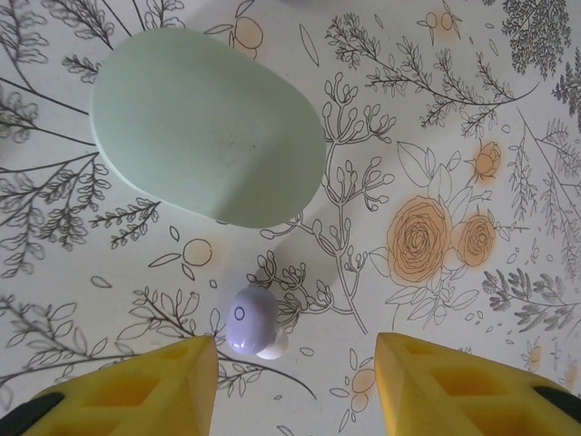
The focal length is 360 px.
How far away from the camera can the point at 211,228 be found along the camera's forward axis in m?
0.11

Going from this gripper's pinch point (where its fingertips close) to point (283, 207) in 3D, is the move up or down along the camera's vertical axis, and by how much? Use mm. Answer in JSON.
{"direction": "up", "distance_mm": 38}

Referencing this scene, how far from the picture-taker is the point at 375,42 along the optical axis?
132 mm

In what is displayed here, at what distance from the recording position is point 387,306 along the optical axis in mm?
152

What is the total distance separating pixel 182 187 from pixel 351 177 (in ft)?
0.24

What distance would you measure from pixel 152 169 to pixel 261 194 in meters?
0.03

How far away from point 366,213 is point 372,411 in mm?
90

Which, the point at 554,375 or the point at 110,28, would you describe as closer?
the point at 110,28

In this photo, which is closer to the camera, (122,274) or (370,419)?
(122,274)

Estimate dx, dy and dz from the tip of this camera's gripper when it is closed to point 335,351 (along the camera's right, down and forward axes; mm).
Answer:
(16, 18, 49)

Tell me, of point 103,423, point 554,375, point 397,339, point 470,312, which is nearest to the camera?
point 103,423

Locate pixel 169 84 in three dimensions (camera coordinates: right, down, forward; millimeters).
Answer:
(-27, -29, 76)

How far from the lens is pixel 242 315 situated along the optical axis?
0.11 m

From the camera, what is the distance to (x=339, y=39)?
12.4 centimetres

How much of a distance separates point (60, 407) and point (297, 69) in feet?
0.36

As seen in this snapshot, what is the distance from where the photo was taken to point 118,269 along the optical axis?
3.96 inches

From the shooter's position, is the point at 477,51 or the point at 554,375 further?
the point at 554,375

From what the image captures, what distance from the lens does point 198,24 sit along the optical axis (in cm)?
10.2

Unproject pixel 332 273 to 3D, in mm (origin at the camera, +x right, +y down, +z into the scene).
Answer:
(15, 22, 136)

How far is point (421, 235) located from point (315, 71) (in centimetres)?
8.4

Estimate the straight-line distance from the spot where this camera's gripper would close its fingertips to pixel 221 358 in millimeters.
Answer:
38

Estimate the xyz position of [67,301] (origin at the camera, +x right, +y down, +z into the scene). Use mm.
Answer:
(-61, 23, 95)

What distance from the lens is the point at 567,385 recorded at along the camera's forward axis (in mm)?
247

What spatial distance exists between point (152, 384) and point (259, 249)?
57 millimetres

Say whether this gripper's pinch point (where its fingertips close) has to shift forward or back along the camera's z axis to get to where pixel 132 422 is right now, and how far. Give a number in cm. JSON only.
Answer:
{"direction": "back", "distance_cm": 3.7}

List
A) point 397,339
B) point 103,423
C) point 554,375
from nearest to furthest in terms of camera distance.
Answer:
point 103,423
point 397,339
point 554,375

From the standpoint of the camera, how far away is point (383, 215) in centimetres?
14.5
